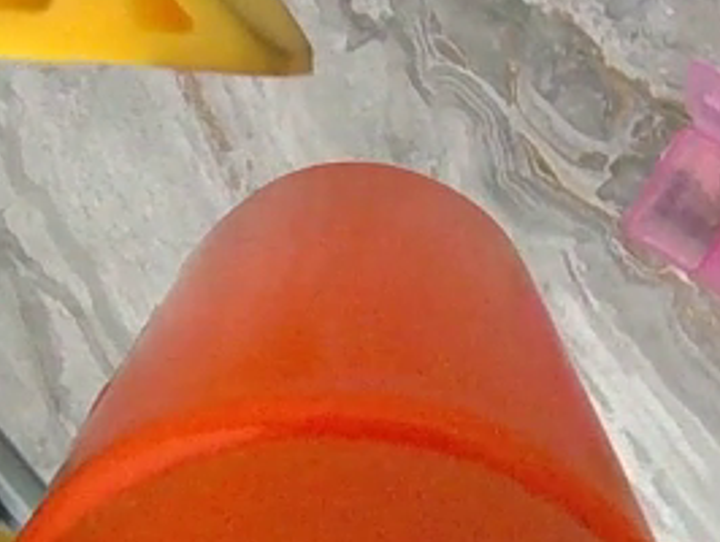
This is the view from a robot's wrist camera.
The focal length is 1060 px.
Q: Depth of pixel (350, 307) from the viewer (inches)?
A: The camera is 3 in from pixel (350, 307).
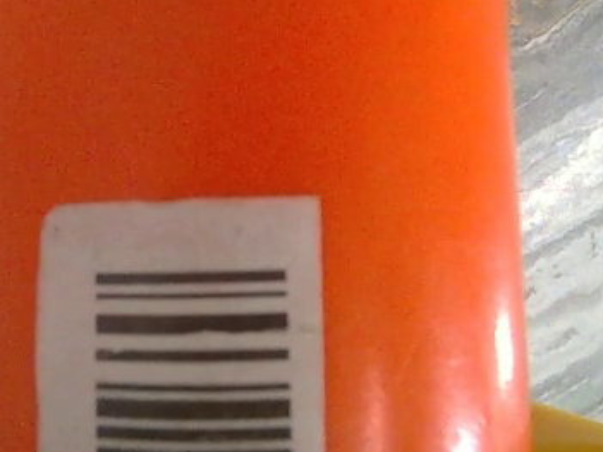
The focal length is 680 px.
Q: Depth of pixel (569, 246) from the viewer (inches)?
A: The camera is 5 in from pixel (569, 246).
